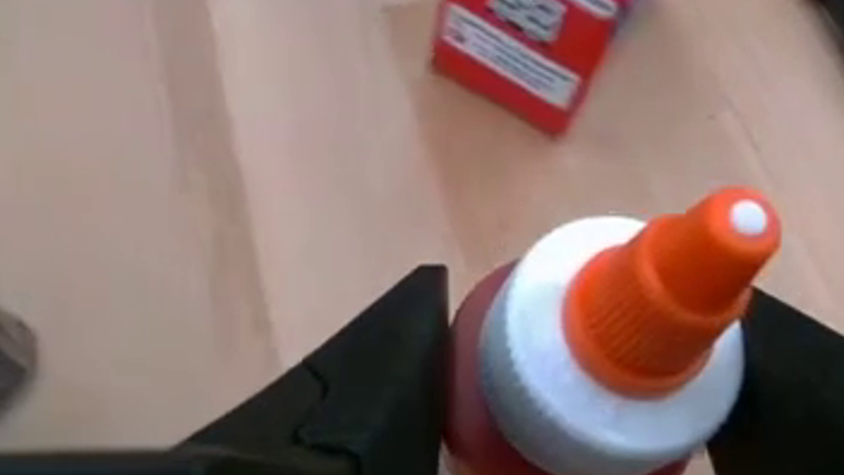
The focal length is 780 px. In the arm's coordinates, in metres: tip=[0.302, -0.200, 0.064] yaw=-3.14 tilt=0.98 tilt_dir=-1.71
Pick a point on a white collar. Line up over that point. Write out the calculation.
White collar: at (543, 430)
Where the gripper would land: (572, 308)
Error right in the picture ≈ -0.010 m
Error up in the picture ≈ -0.024 m
Picture right, in the arm's axes = (cos(yaw), sin(yaw)) = (cos(-3.14), sin(-3.14)) = (-1.000, -0.002)
Picture up, in the arm's axes = (-sin(yaw), cos(yaw)) = (0.002, -1.000)
Move = error right * picture right + error up * picture up = -0.010 * (-1.000, -0.002) + (-0.024) * (0.002, -1.000) = (0.010, 0.024) m
New position = tip + move = (0.302, -0.200) + (0.010, 0.024) = (0.312, -0.176) m
Length of the move = sqrt(0.010^2 + 0.024^2) = 0.026 m
Lined up to begin with (within 0.02 m)? 0.026 >= 0.02, so no
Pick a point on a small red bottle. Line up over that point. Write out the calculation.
Small red bottle: at (595, 418)
Where the gripper would land: (572, 308)
Error right in the picture ≈ -0.006 m, ignoring height (the point only appears right of the landing spot because of the viewpoint)
Error up in the picture ≈ -0.024 m
Picture right, in the arm's axes = (cos(yaw), sin(yaw)) = (cos(-3.14), sin(-3.14)) = (-1.000, -0.002)
Picture up, in the arm's axes = (-sin(yaw), cos(yaw)) = (0.002, -1.000)
Move = error right * picture right + error up * picture up = -0.006 * (-1.000, -0.002) + (-0.024) * (0.002, -1.000) = (0.006, 0.024) m
New position = tip + move = (0.302, -0.200) + (0.006, 0.024) = (0.308, -0.176) m
Length of the move = sqrt(0.006^2 + 0.024^2) = 0.025 m
Lined up to begin with (within 0.02 m)? 0.025 >= 0.02, so no
